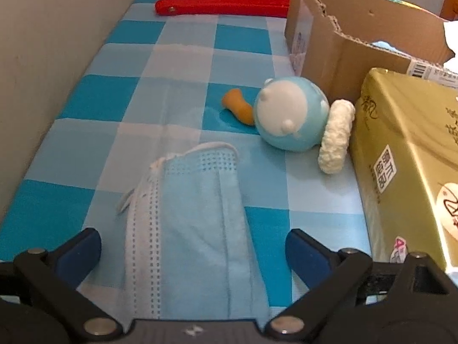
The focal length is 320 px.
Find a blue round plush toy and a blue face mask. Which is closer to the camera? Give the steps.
Blue round plush toy: at (291, 108), depth ≈ 17.0 cm
Blue face mask: at (191, 260), depth ≈ 12.2 cm
Comparison: 12.2 < 17.0
Answer: blue face mask
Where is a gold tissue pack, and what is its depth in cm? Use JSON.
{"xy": [442, 189], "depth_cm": 10.4}
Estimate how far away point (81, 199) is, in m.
0.175
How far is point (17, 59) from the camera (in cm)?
16.5
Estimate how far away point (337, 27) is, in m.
0.171
